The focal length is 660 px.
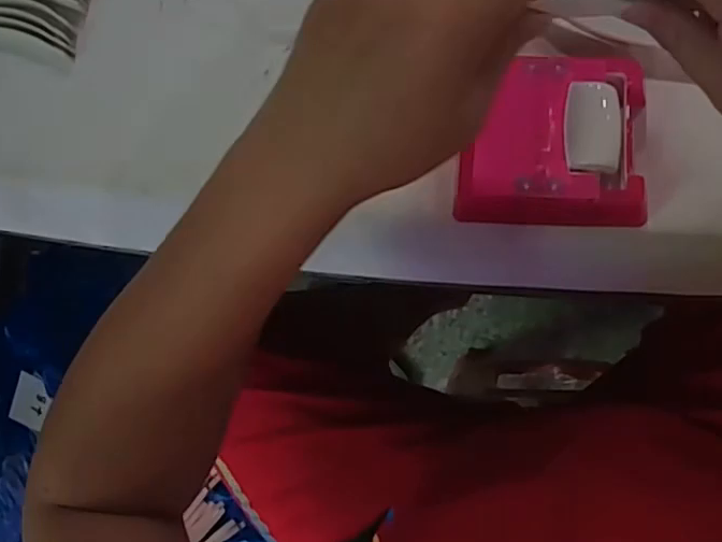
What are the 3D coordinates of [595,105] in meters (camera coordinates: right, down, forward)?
(0.133, -0.095, 0.352)

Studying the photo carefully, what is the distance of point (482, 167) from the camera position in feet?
1.189

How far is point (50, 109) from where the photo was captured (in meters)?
0.493

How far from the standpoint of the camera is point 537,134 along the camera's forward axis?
1.169ft

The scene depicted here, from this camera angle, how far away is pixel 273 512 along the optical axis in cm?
54.9

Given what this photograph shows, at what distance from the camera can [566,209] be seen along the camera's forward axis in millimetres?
356

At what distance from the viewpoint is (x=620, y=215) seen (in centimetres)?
35.3

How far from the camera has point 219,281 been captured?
269mm

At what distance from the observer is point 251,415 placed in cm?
57.6

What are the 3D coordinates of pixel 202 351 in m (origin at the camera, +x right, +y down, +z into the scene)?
(-0.070, 0.036, 0.281)

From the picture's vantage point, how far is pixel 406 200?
1.286ft
